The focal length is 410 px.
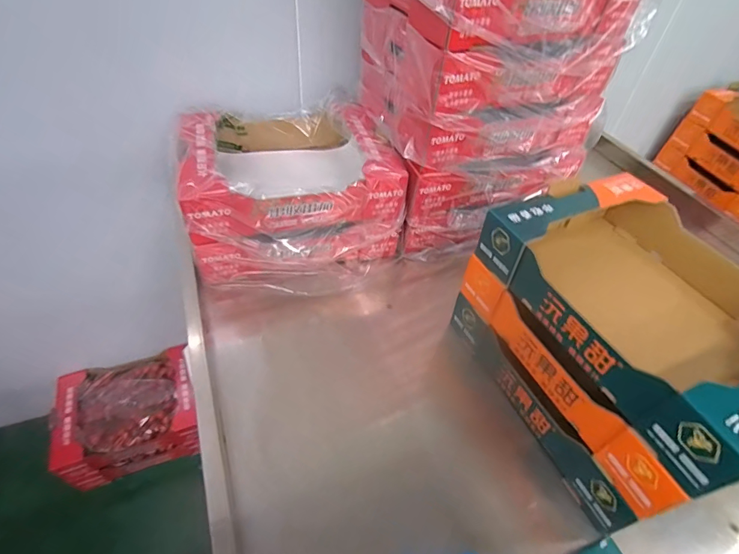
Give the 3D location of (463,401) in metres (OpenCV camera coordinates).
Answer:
(0.162, 0.214, 0.706)

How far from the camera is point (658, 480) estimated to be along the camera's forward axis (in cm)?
45.0

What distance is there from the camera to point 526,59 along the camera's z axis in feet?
2.267

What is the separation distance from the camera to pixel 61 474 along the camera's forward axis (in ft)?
3.970

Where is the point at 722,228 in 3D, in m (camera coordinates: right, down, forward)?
(1.207, -0.165, 1.402)

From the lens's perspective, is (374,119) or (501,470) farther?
(374,119)

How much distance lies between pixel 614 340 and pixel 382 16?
674 mm

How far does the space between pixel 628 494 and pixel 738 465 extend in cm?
15.3

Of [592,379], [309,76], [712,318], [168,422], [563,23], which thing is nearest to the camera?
[592,379]

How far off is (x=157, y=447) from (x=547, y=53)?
1.482 meters

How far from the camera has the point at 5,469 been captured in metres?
1.317

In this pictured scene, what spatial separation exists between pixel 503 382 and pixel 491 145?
1.457 ft

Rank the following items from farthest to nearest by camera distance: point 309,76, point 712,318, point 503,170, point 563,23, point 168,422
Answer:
1. point 168,422
2. point 309,76
3. point 503,170
4. point 563,23
5. point 712,318

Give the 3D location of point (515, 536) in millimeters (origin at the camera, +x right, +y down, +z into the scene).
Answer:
(200, 356, 563)

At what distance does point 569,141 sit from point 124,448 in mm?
1474

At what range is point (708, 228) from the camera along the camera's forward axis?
1.424 meters

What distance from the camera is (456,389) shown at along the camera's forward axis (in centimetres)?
72.1

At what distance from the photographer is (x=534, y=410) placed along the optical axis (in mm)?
632

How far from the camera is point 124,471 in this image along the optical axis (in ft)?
4.419

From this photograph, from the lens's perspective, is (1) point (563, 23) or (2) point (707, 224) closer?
(1) point (563, 23)

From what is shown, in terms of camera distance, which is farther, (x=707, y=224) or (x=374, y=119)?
(x=707, y=224)

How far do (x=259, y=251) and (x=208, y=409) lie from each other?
0.972 feet

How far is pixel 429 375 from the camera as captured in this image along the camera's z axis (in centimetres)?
73.7
